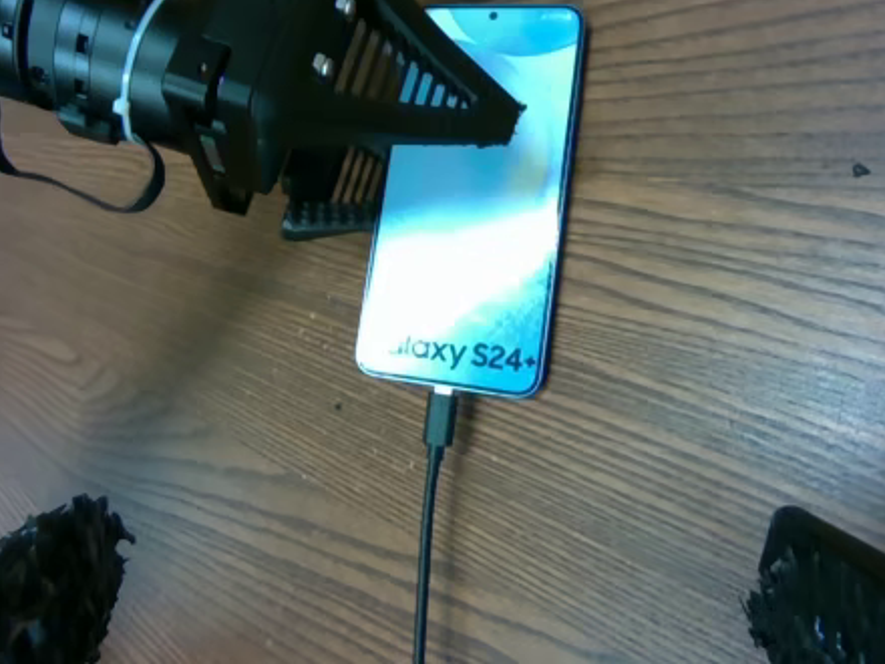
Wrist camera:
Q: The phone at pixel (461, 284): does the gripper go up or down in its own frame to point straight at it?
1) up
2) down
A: 2
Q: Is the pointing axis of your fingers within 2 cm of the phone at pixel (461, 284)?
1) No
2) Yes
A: 1
